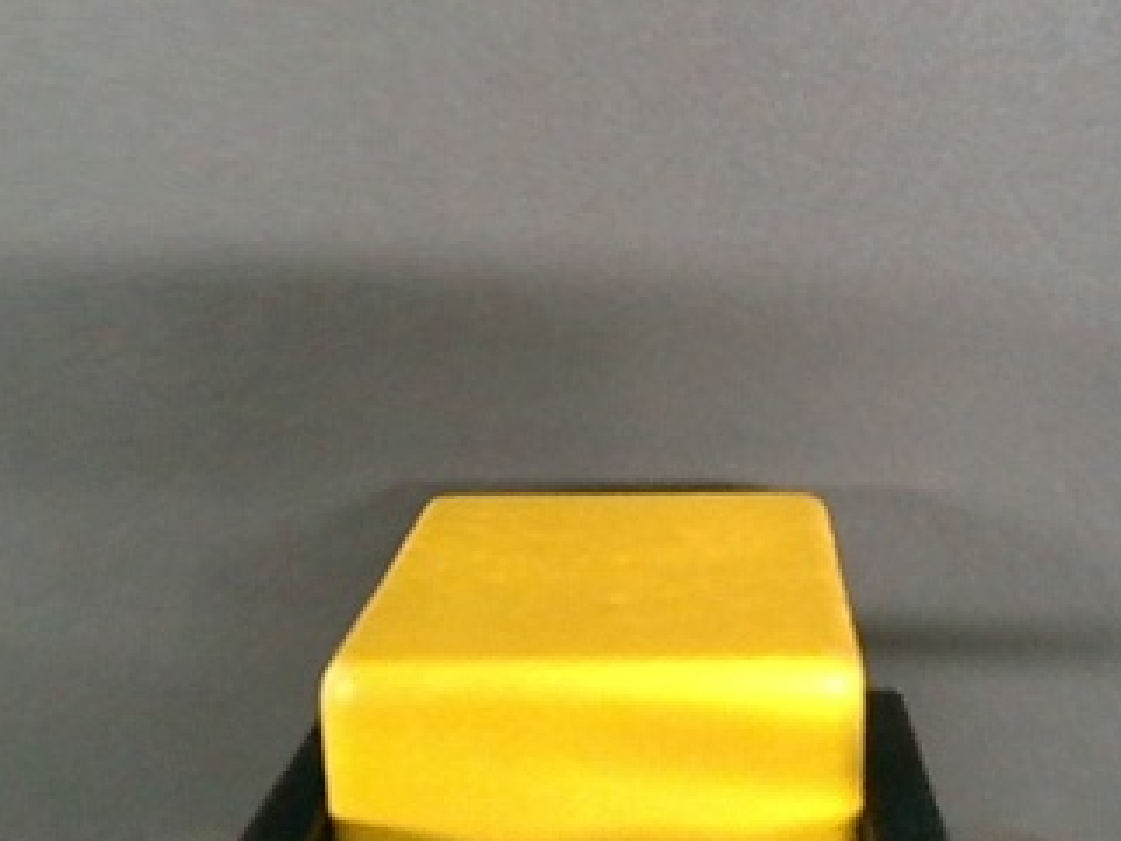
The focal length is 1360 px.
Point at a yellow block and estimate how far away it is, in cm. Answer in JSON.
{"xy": [591, 696], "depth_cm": 12.2}
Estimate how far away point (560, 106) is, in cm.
17.9
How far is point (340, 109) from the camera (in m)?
0.179
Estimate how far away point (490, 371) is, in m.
0.185
